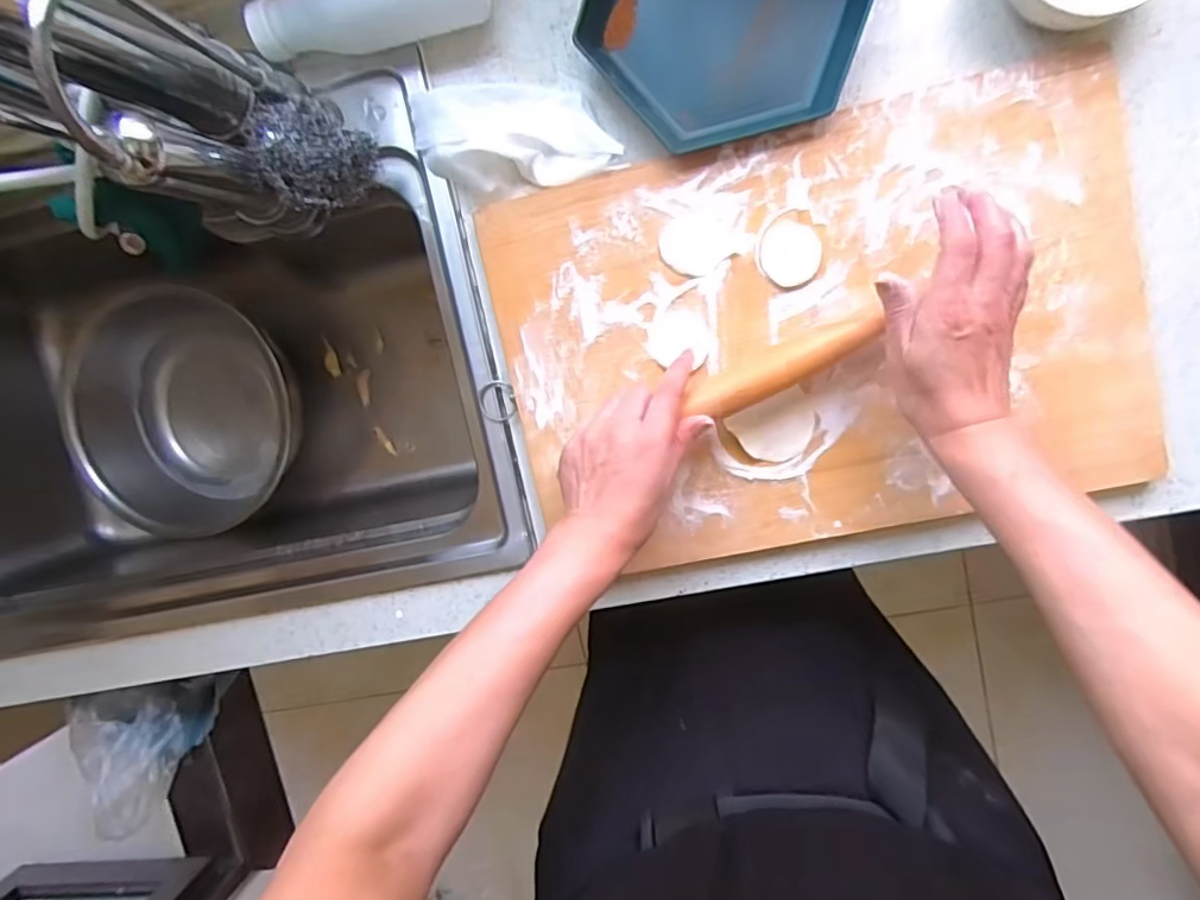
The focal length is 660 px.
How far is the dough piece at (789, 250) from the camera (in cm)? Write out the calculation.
Opposite edges: (789, 219), (789, 290)
Real span ≈ 5.3 cm
Apparent span = 290 − 219 = 71 px
Depth = focal length × real span / apparent span = 660 × 5.3 / 71 = 49.3 cm
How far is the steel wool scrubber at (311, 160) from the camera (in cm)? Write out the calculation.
Opposite edges: (245, 149), (378, 149)
Real span ≈ 9.7 cm
Apparent span = 378 − 245 = 133 px
Depth = focal length × real span / apparent span = 660 × 9.7 / 133 = 48.1 cm
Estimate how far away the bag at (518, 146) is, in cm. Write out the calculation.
Opposite edges: (418, 150), (620, 143)
Real span ≈ 15.5 cm
Apparent span = √((620 − 418)² + (150 − 143)²) = 202 px
Depth = focal length × real span / apparent span = 660 × 15.5 / 202 = 50.6 cm
